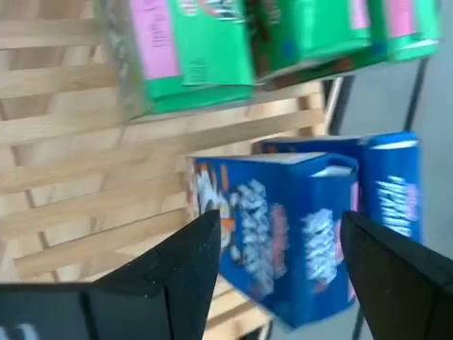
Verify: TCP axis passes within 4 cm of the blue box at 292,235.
Yes.
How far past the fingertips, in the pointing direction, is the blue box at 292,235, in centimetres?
2.0 cm.
